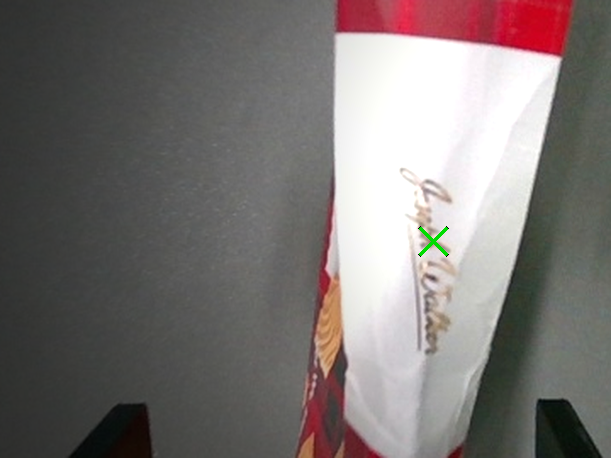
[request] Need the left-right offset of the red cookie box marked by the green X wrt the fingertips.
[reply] Right by 0.8 inches
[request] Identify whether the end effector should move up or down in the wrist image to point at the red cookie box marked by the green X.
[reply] Up
